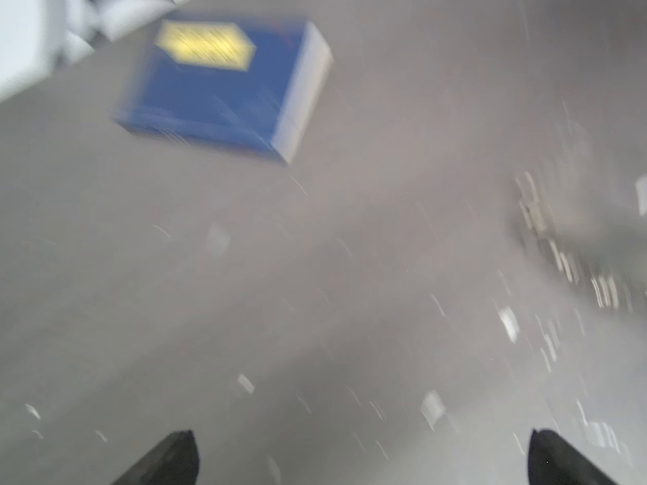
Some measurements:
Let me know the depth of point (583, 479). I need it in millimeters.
67 mm from the camera.
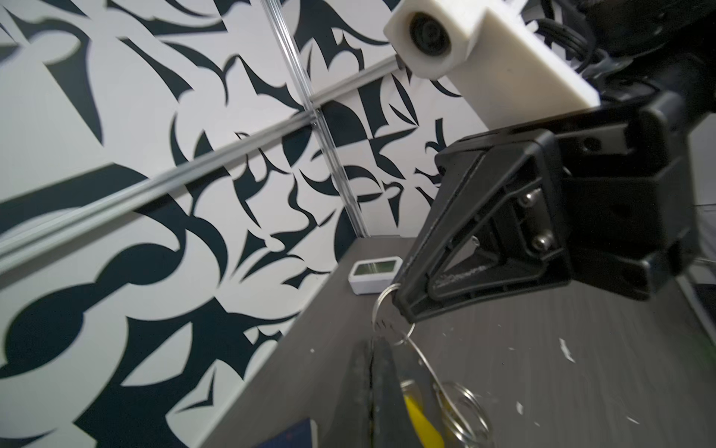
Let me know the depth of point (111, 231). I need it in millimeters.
409 mm from the camera.
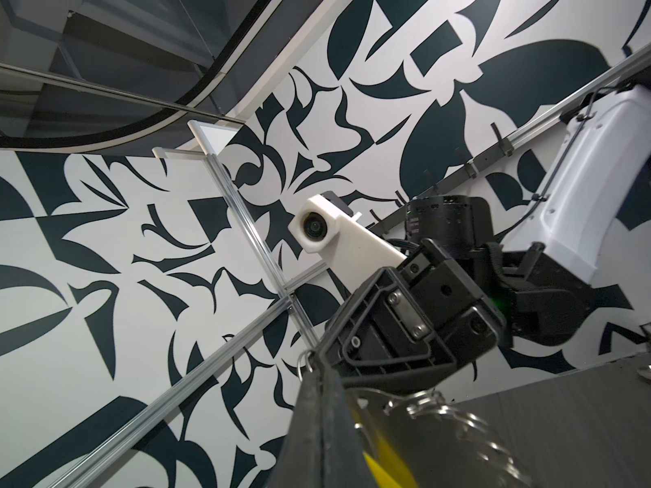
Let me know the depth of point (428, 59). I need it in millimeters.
625 mm from the camera.
